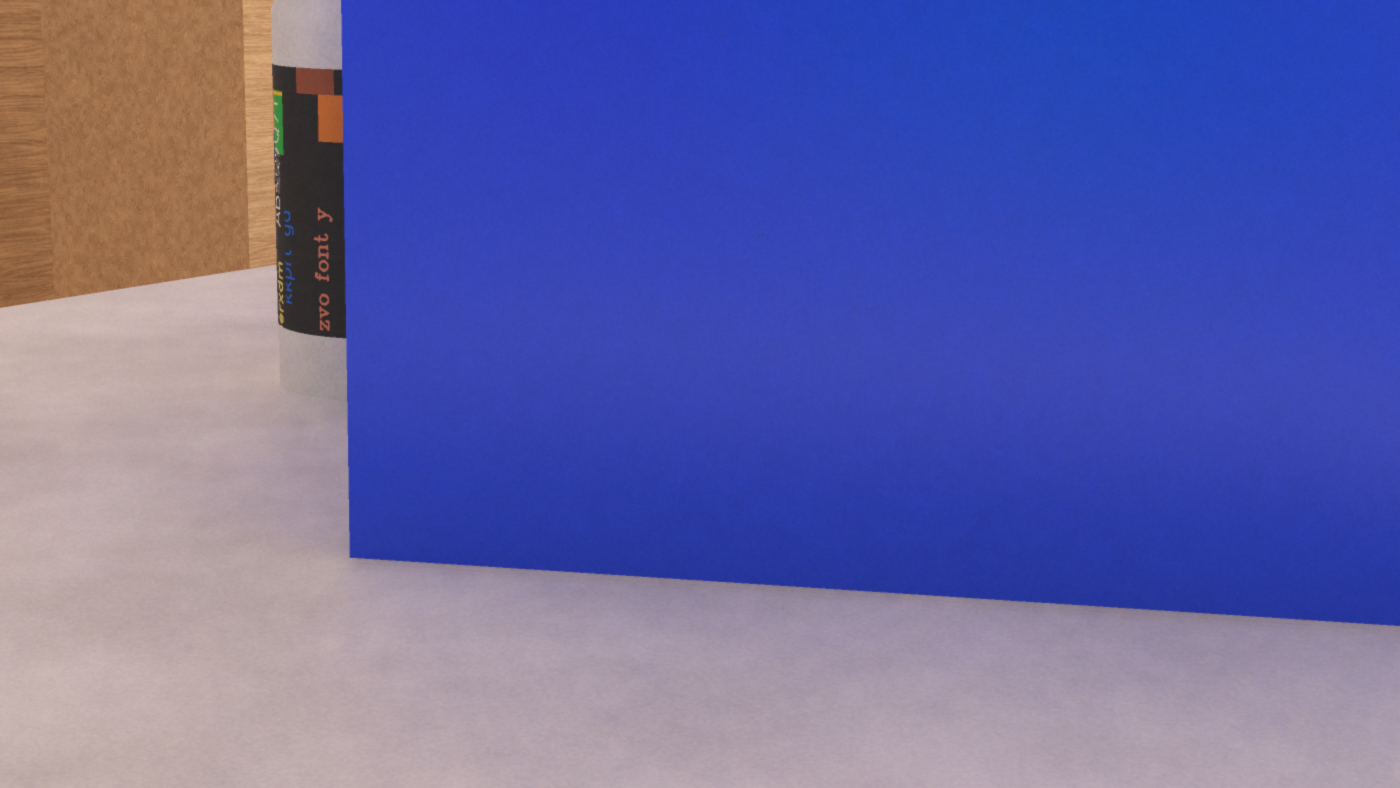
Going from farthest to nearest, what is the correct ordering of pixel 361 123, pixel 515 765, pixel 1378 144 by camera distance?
pixel 361 123 > pixel 1378 144 > pixel 515 765

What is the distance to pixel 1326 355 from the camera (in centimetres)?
30.8

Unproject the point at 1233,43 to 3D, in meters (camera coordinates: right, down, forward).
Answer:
(0.082, -0.054, 0.300)

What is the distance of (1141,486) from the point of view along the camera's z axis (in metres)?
0.317

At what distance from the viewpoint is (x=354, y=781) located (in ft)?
0.811

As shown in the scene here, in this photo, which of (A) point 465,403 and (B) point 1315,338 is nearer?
(B) point 1315,338

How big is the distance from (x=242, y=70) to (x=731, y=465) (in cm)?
221.7

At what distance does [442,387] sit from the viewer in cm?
32.9

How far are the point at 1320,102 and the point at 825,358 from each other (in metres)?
0.087

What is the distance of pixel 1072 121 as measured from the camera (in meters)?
0.306

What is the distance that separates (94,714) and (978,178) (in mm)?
156

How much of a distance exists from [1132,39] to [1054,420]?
6.2 cm

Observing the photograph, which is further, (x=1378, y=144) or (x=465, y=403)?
(x=465, y=403)

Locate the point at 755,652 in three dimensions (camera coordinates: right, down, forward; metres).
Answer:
(0.008, 0.040, 0.297)

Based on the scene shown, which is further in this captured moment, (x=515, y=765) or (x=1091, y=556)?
(x=1091, y=556)

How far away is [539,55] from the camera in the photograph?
1.034 feet

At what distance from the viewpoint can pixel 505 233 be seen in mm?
322

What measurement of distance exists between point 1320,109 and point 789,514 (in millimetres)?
106

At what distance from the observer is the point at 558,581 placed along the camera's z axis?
329 millimetres

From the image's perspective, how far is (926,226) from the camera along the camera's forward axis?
0.312m

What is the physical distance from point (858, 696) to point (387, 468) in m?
0.098

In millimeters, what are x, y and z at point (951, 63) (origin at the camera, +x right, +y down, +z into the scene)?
(40, -52, 307)

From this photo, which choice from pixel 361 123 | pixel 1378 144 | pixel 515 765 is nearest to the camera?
pixel 515 765
